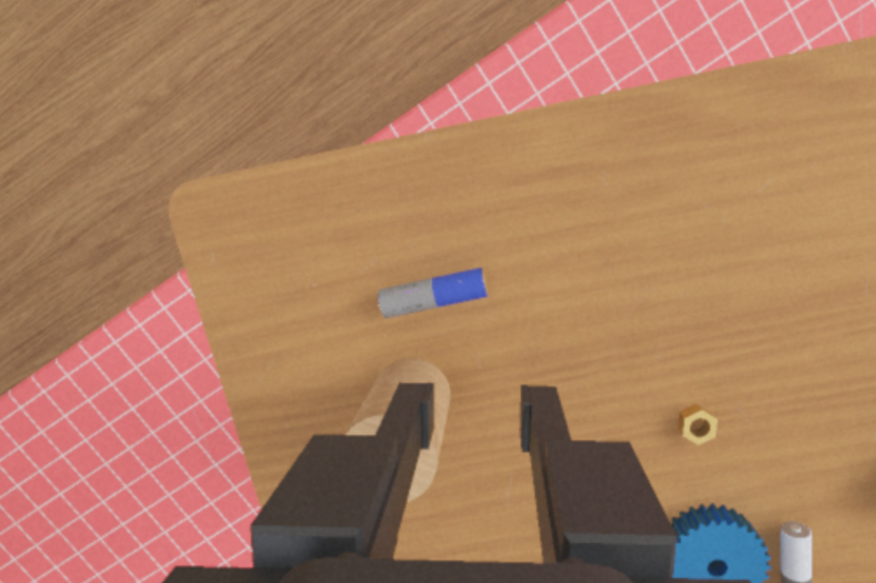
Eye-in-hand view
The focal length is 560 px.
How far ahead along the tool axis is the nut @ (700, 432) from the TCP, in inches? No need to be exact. roughly 4 in
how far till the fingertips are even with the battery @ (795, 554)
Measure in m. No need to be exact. roughly 0.09 m
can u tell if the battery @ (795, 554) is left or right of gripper right
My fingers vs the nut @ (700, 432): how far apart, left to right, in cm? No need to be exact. right: 11 cm
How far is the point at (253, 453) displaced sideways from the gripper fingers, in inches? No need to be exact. left: 5 in
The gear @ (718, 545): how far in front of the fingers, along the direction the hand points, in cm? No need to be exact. roughly 9 cm
